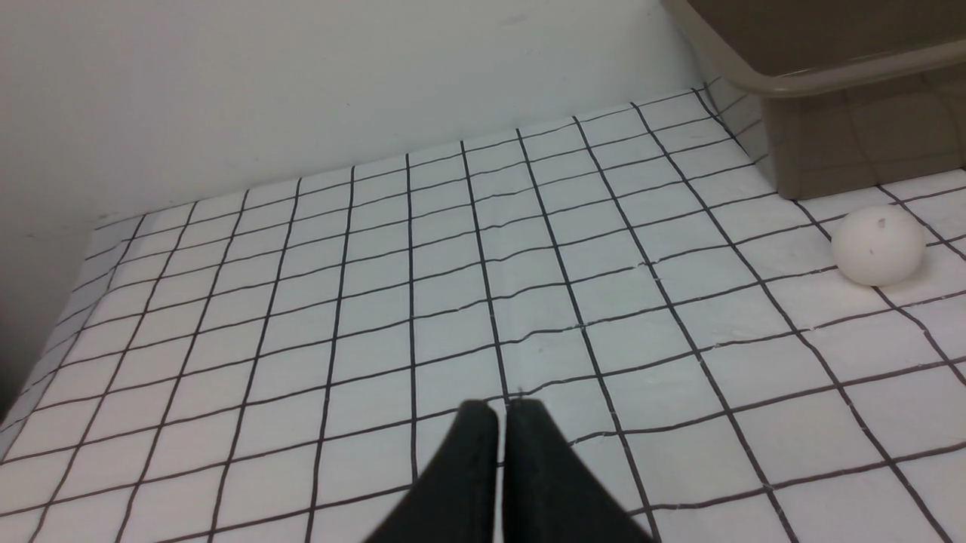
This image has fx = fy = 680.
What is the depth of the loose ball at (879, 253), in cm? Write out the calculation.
Physical size ~ 4.0 cm
Edges: (873, 206), (884, 286)
Size in pixels = sqrt((884 - 873)**2 + (286 - 206)**2) = 81 px
Depth = focal length * physical size / size in pixels = 680 * 4.0 / 81 = 33.6 cm
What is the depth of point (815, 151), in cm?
39.1
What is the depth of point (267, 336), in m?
0.431
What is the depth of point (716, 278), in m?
0.380
